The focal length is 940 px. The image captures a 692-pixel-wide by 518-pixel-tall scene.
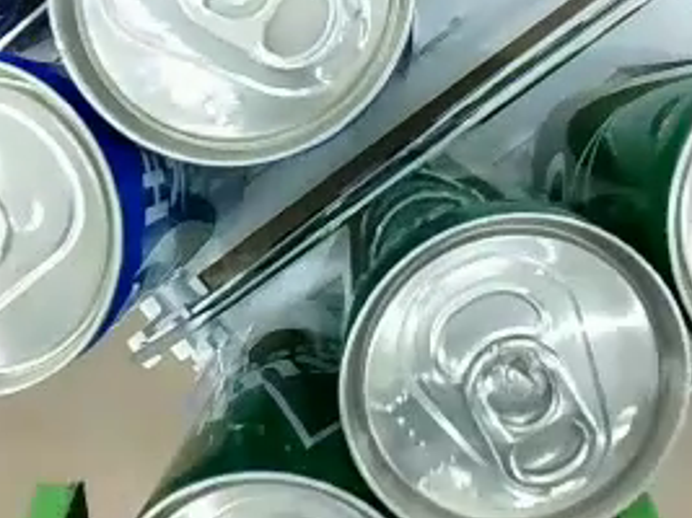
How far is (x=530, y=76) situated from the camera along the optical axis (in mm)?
258

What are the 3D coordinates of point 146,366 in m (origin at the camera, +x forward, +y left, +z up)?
(0.281, 0.061, -0.033)

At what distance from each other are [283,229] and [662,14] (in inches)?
5.00

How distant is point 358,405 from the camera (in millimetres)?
135

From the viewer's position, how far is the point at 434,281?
5.16 inches

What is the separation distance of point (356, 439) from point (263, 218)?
0.459 ft

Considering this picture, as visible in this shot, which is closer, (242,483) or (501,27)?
(242,483)

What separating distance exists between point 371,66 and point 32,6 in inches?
4.89

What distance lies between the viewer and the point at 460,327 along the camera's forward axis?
0.431ft

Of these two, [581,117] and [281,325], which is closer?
[581,117]

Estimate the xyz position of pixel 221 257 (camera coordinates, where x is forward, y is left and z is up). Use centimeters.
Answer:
(26.9, 3.6, 0.0)

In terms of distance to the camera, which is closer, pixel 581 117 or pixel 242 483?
pixel 242 483

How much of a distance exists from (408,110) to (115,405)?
5.03 inches

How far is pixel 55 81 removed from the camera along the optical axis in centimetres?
12.9

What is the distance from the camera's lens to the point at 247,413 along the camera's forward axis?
6.71 inches

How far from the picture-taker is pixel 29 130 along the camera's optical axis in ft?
0.416

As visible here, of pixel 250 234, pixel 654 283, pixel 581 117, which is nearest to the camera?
pixel 654 283

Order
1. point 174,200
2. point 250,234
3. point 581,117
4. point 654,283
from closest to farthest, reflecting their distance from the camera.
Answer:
point 654,283 < point 174,200 < point 581,117 < point 250,234

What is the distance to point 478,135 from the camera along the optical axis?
0.261 meters

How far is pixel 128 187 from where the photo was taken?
133 millimetres

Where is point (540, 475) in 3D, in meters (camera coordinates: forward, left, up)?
(0.136, -0.029, -0.033)
